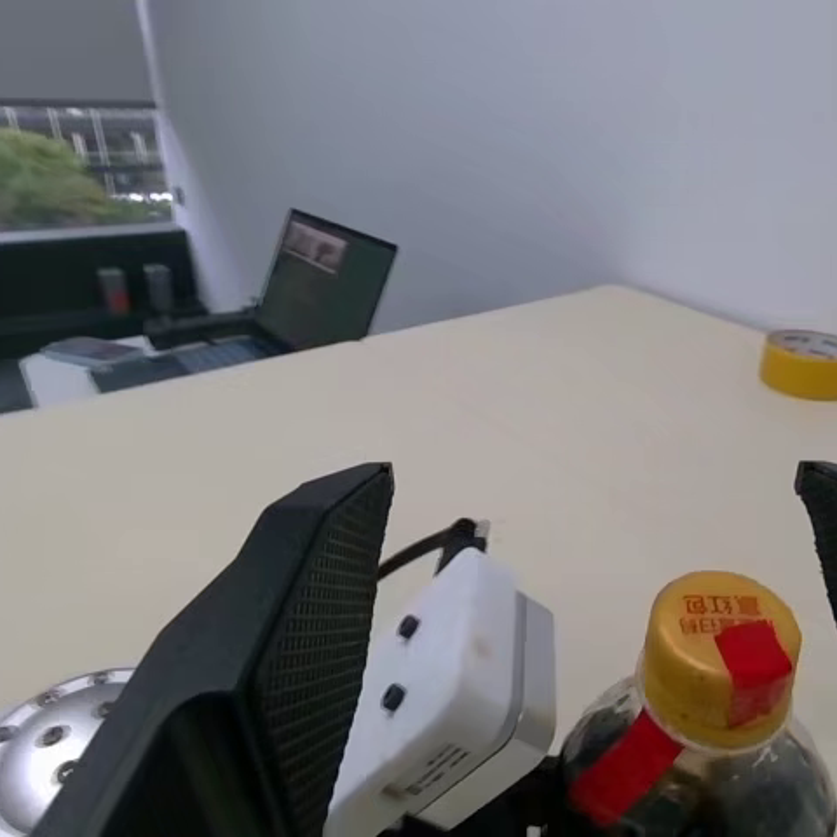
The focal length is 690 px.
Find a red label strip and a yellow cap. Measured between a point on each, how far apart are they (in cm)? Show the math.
Red label strip: pixel (621, 776), depth ≈ 14.6 cm
Yellow cap: pixel (721, 653), depth ≈ 12.8 cm
Offset across the image ≈ 3.7 cm
Depth offset = 14.6 - 12.8 = 1.8 cm
Total distance = sqrt(offset across the image^2 + depth offset^2) = sqrt(3.7^2 + 1.8^2) = 4.1 cm
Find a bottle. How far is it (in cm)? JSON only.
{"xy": [691, 748], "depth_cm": 13.6}
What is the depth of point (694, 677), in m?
0.127
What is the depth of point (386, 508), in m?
0.101
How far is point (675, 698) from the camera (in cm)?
13.2
